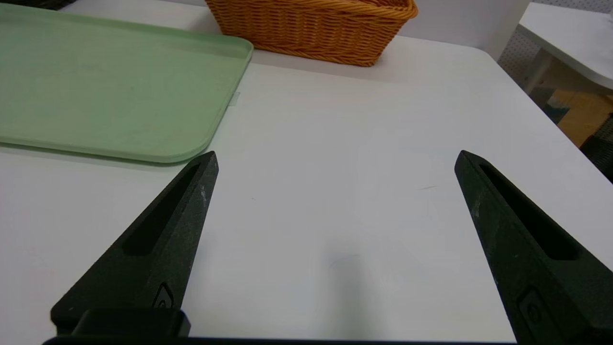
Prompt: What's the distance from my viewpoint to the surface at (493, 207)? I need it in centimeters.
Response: About 9.3cm

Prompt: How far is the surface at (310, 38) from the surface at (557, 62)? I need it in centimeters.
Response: About 69.9cm

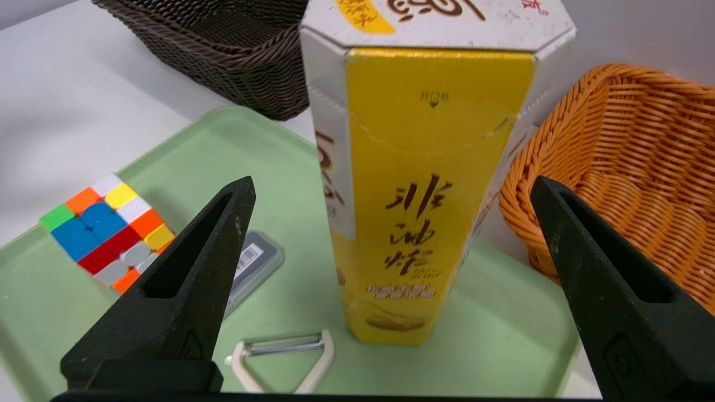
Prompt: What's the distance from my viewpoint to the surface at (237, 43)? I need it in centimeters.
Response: About 46.1cm

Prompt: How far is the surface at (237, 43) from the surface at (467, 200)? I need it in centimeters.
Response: About 45.1cm

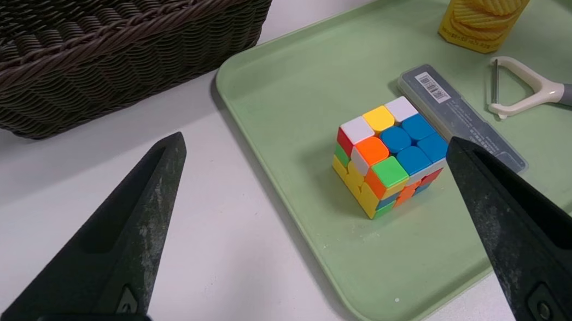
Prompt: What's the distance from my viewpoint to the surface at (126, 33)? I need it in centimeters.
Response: About 23.1cm

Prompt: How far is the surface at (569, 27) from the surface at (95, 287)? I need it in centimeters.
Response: About 46.9cm

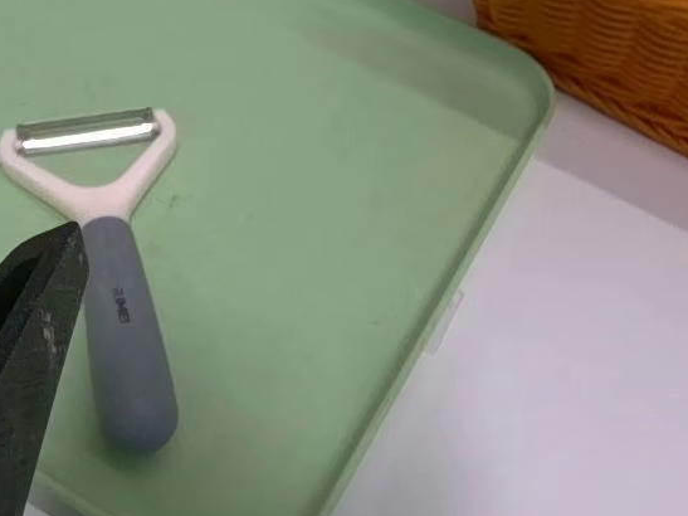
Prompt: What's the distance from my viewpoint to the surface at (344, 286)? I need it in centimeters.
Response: About 29.4cm

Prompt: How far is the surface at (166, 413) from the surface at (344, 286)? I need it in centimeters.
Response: About 8.6cm

